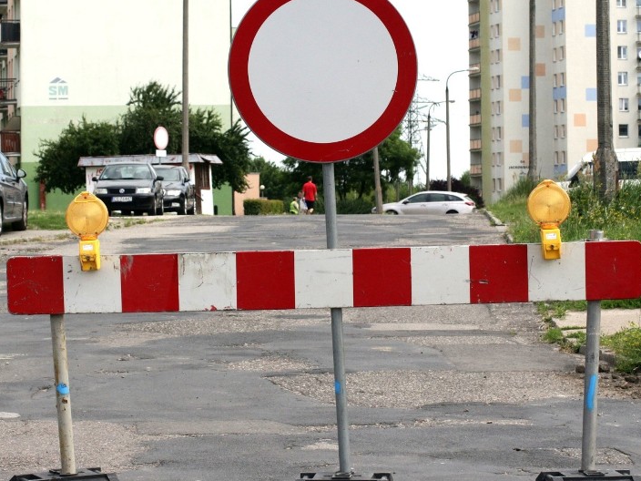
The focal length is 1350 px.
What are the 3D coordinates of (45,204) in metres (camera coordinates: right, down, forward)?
(-15.52, -2.03, 76.39)

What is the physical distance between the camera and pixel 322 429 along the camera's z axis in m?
6.80

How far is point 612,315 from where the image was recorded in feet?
38.1

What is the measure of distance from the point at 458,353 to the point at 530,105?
1436 inches

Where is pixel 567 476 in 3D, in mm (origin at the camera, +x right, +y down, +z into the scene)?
(955, 913, 5202)

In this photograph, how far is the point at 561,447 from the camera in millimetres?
6265

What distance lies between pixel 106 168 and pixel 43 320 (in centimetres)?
2750

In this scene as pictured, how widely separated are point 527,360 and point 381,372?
1209 mm

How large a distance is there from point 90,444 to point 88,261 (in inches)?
60.6

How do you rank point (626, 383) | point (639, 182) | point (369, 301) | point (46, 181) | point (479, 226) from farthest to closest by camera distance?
point (46, 181), point (479, 226), point (639, 182), point (626, 383), point (369, 301)

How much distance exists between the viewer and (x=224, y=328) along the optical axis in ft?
38.3

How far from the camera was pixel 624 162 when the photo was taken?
4183 cm

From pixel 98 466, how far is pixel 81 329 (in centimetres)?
593

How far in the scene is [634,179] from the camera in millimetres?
21627

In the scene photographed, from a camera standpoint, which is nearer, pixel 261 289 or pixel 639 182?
pixel 261 289

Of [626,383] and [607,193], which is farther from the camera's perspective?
[607,193]

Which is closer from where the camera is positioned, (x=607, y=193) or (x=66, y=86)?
(x=607, y=193)

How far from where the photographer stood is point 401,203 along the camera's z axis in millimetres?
63952

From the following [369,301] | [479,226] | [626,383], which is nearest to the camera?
[369,301]

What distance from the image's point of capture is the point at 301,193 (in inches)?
2627

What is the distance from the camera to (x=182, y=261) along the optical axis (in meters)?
5.30

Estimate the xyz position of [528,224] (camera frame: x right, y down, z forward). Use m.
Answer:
(3.51, -0.27, 22.74)

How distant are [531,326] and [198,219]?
69.3ft
